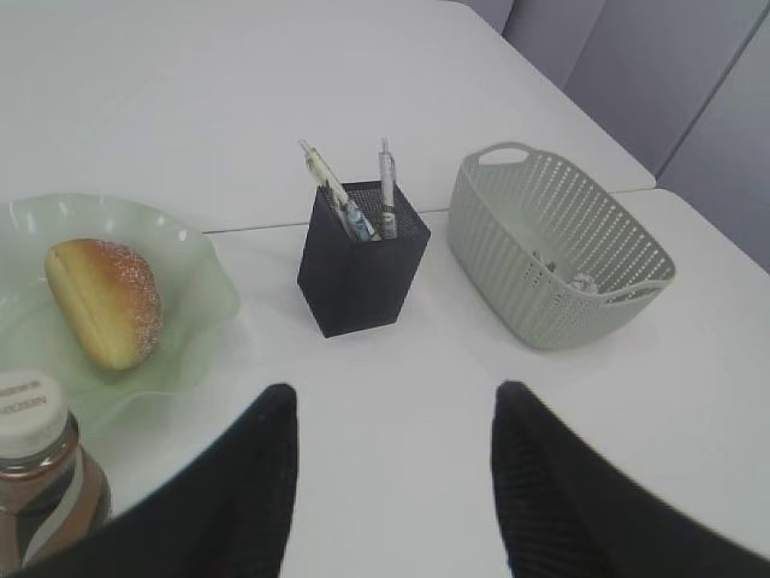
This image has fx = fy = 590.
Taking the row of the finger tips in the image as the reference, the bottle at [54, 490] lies below it.
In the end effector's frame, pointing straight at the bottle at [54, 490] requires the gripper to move down.
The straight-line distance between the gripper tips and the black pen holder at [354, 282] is 343 millimetres.
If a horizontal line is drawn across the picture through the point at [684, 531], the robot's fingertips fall above it.
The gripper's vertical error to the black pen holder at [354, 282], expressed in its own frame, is 103 millimetres down.
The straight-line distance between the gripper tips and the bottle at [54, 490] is 204 millimetres.
